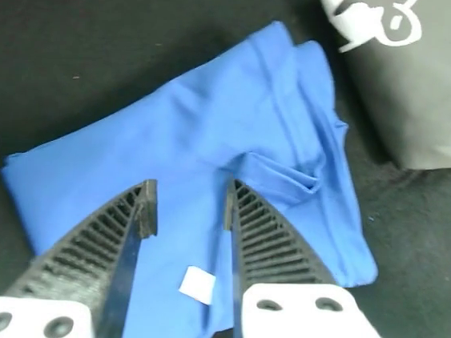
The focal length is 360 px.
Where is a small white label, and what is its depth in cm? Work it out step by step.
Pixel: (196, 282)
Edges: (183, 278), (212, 291)
Apparent span = sqrt((212 - 183)^2 + (291 - 278)^2) = 32 px
True span ≈ 2.0 cm
Depth = focal length * true span / apparent span = 360 * 2.0 / 32 = 22.5 cm
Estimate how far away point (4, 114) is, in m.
0.26
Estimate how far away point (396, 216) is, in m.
0.23
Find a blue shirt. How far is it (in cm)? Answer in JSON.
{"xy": [179, 138], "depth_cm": 24.2}
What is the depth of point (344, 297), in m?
0.08
